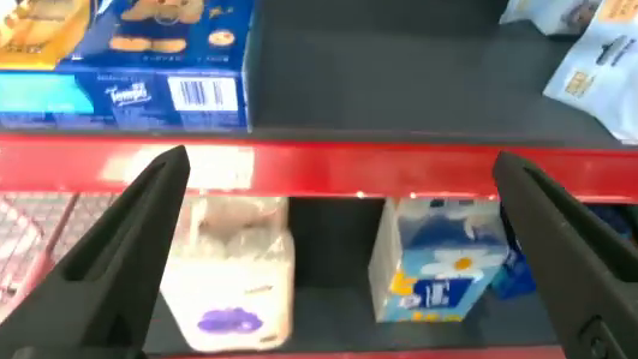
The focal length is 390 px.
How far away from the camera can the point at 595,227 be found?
9.0 cm

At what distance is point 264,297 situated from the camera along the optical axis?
0.479 m

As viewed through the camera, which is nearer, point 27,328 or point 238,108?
point 27,328

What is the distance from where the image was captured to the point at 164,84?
0.740ft

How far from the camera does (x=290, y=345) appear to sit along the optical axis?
0.577 metres

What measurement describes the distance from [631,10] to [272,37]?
26.4 centimetres

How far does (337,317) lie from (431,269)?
0.191 meters

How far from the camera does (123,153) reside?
0.256 m

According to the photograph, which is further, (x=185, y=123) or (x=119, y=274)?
(x=185, y=123)

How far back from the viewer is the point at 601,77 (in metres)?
0.290

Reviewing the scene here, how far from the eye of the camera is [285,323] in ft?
1.780

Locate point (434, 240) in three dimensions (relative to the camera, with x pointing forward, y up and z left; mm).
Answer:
(469, -73, -135)

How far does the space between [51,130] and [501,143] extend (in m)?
0.297

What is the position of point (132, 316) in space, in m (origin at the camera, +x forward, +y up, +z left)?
(0.086, -0.030, 0.041)

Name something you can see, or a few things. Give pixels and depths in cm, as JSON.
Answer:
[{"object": "blue-and-white tissue box", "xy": [441, 269], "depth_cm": 49.3}, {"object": "purple flower", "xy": [230, 321], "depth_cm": 50.8}]

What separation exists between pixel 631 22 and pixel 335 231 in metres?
0.516

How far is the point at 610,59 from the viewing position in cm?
28.3

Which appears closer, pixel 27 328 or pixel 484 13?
pixel 27 328
